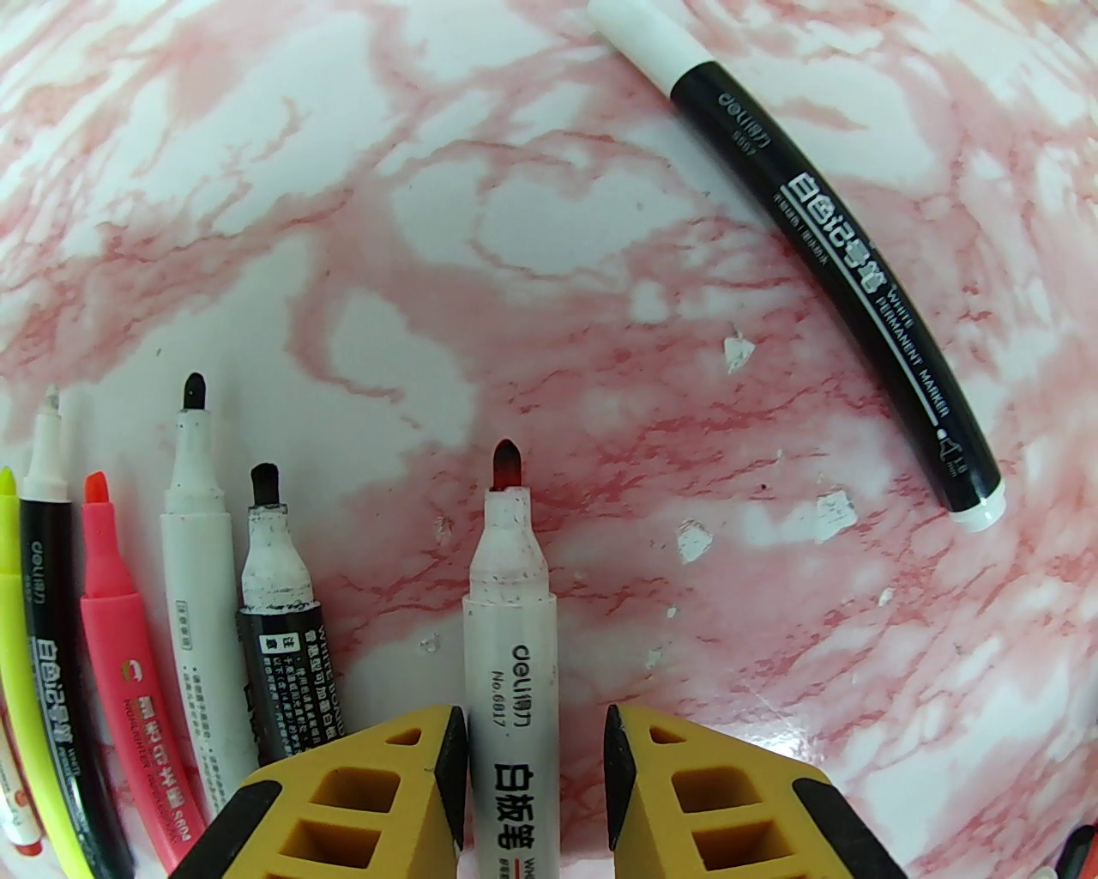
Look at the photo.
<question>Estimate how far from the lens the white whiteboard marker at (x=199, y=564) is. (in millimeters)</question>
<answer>Around 91 millimeters</answer>
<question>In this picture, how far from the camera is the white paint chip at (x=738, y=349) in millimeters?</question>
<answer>Around 105 millimeters</answer>
